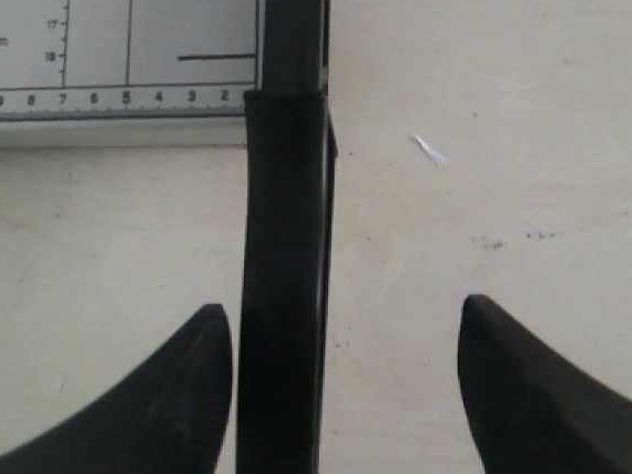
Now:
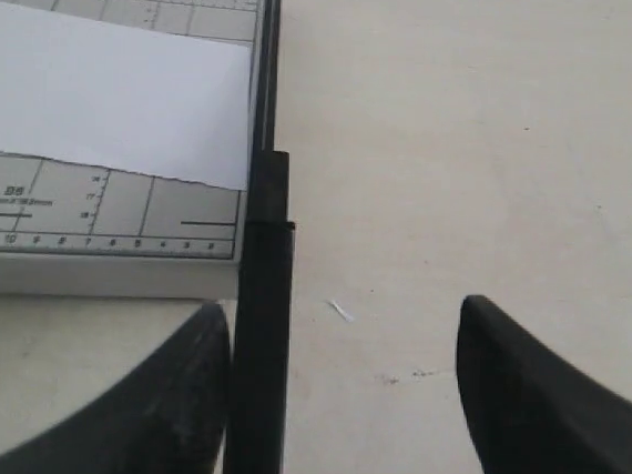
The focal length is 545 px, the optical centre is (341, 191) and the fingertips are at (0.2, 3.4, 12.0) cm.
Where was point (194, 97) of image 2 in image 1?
out of view
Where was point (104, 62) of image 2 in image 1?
out of view
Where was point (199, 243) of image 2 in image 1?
[207, 92]
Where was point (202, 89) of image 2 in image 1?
out of view
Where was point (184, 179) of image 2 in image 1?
out of view
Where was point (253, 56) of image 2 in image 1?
out of view
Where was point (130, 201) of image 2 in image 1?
[106, 28]
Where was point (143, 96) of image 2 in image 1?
out of view
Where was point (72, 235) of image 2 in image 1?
[41, 91]
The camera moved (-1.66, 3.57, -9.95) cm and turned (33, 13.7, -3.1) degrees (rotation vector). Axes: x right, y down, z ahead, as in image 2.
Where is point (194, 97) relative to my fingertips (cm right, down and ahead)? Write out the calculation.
Match in image 1: out of view, so can't triangulate
Depth by eye ≈ 30.2 cm
Right of the camera = (x - centre x) * depth / focal length = (194 - 341) * 30.2 / 545 = -8.1 cm
Down from the camera = (y - centre y) * depth / focal length = (97 - 191) * 30.2 / 545 = -5.2 cm
Offset = (right, down, depth) - fingertips = (-8.1, -5.2, 30.2) - (0.2, 3.4, 12.0) = (-8.3, -8.6, 18.2) cm
Between the fingers? no
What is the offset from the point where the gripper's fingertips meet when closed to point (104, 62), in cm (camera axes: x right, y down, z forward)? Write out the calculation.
Match in image 1: out of view, so can't triangulate
Depth by eye ≈ 30.9 cm
Right of the camera ≈ -13.3 cm
Down from the camera ≈ -7.2 cm
Offset = (right, down, depth) - fingertips = (-13.3, -7.2, 30.9) - (0.2, 3.4, 12.0) = (-13.5, -10.6, 18.9) cm
Between the fingers? no
